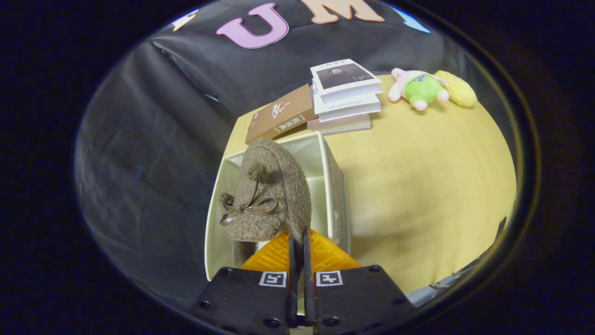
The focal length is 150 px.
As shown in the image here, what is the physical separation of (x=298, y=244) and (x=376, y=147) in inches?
12.30

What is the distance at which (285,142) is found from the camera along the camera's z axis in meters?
0.22

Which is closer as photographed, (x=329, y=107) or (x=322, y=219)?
(x=322, y=219)

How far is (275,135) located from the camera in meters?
0.46

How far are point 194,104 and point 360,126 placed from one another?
0.80 meters

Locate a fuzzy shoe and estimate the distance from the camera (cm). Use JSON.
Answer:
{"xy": [269, 195], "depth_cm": 13.5}

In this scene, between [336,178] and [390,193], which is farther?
[390,193]

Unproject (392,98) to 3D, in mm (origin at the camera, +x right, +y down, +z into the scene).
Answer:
(271, -257, 343)

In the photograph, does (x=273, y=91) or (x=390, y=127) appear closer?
(x=390, y=127)

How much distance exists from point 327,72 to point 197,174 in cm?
70.7

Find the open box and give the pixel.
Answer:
(332,186)

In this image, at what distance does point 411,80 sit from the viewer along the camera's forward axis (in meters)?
0.25

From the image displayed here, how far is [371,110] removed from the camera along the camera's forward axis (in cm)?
31.7

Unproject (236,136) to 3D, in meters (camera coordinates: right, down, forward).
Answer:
(-0.295, -0.192, 0.633)

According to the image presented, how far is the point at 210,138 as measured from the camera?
2.234ft

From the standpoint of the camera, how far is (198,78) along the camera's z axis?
534 millimetres

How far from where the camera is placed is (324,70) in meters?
0.41

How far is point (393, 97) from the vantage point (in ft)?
1.11

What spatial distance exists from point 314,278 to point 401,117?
446 mm
